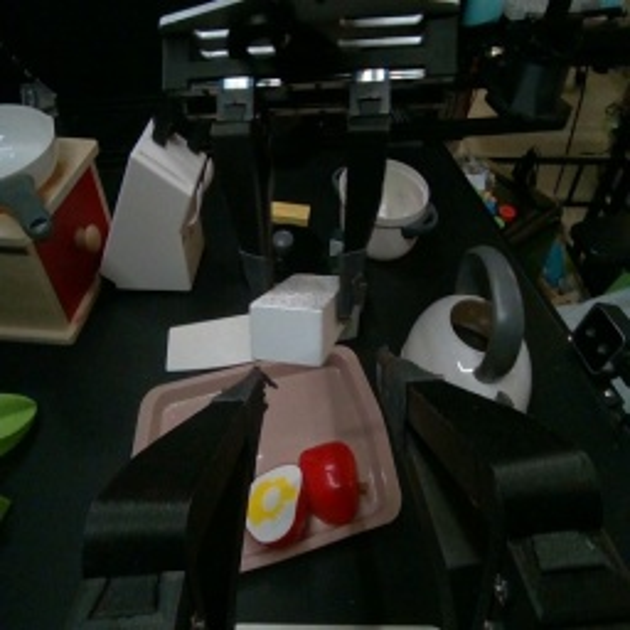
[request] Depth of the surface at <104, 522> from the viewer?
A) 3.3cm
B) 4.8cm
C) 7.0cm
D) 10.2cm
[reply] C)
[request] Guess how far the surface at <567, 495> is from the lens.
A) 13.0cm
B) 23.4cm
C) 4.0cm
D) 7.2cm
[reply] D)
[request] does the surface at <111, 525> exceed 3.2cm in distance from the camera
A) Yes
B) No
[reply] A)
